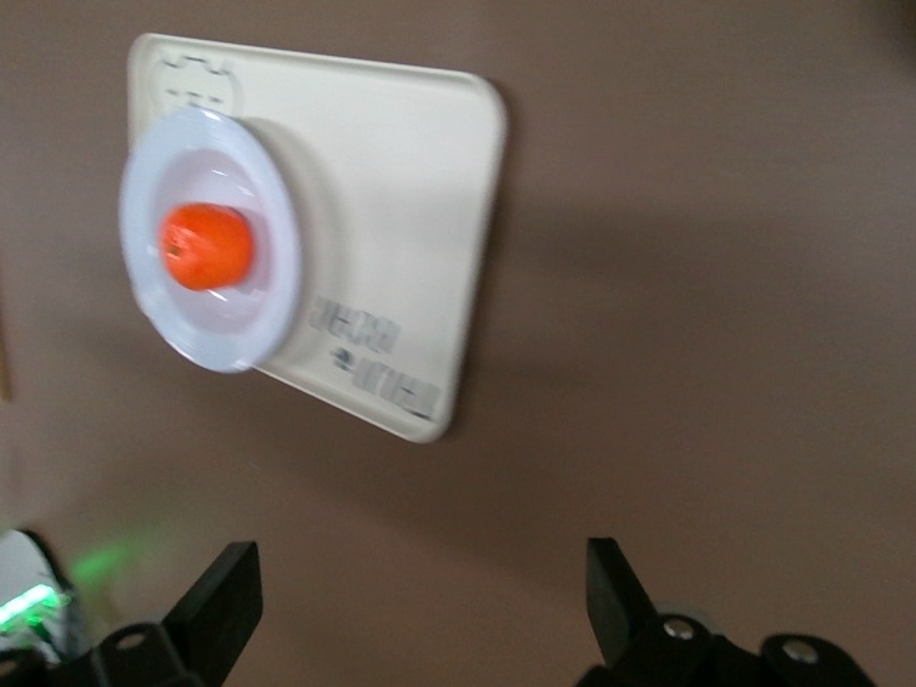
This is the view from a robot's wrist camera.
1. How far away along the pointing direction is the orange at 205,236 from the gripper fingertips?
about 298 mm
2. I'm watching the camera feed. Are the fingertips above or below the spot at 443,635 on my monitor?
above
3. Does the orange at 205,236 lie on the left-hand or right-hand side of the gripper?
left
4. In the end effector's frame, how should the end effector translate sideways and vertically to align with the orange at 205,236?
193 mm to the left and 114 mm up
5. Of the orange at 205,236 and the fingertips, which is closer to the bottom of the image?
the fingertips
